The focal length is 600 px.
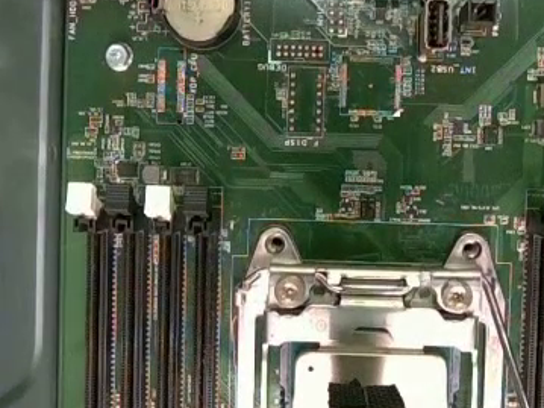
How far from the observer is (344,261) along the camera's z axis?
0.171 meters

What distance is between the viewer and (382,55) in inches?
6.58

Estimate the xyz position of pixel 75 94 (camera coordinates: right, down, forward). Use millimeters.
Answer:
(-56, -32, 177)

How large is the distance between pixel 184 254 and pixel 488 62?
0.336 feet

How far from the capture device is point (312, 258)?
6.81 inches

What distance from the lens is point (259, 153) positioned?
173 millimetres

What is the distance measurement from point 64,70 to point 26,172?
0.107 ft

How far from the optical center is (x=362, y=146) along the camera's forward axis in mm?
169

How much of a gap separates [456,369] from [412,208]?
0.047 m

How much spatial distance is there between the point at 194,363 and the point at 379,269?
0.195 feet

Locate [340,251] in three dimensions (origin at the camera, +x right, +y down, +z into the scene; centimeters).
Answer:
(2.0, 1.3, 17.2)

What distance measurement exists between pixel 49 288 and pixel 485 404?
128mm

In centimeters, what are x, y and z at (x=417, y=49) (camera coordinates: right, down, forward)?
(4.1, -4.4, 16.6)

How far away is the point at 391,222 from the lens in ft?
0.557

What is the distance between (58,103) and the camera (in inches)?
6.95

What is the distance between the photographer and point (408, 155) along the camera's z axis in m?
0.168

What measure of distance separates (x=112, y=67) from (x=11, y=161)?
0.039m

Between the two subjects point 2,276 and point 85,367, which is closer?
point 2,276

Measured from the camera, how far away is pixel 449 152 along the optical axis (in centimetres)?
16.7
